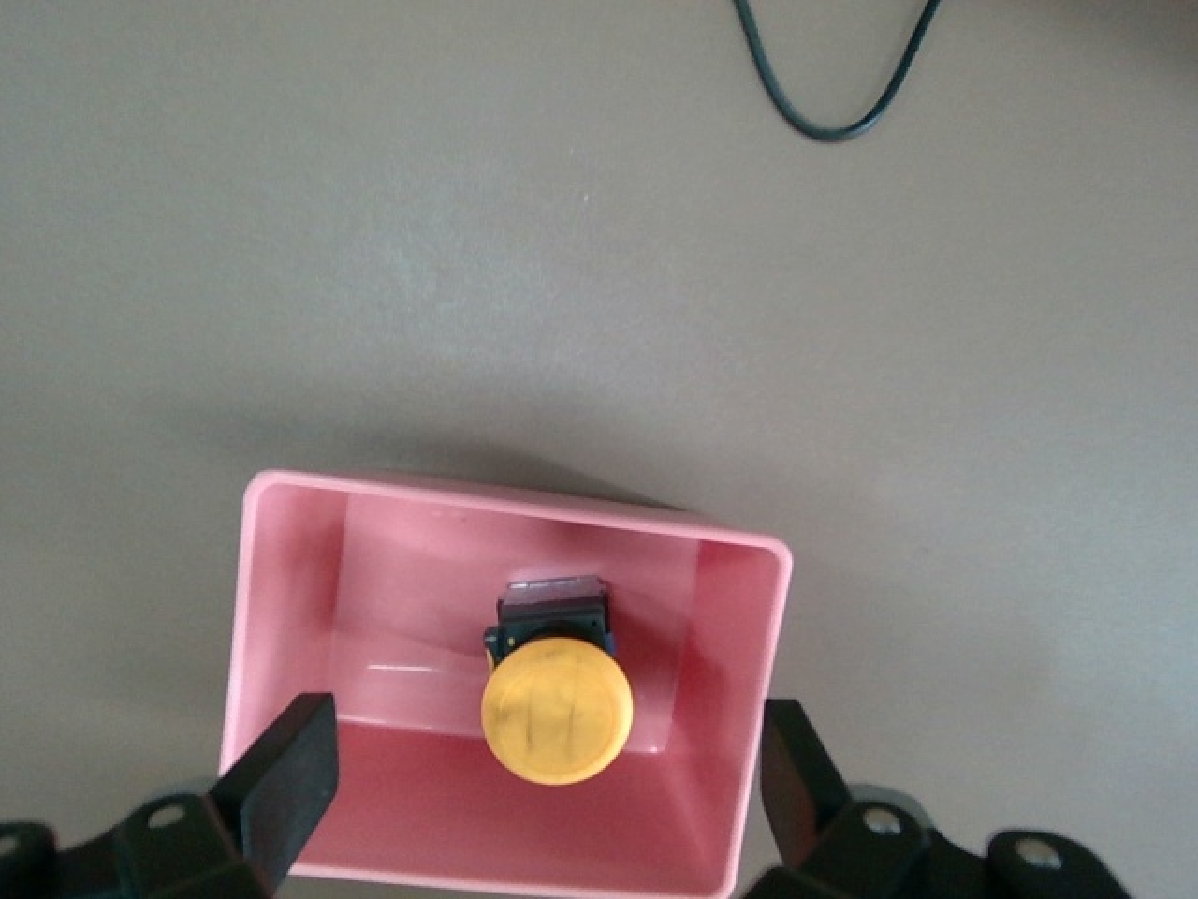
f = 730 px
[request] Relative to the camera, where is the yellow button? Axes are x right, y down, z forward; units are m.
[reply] [-0.011, 0.061, 0.183]
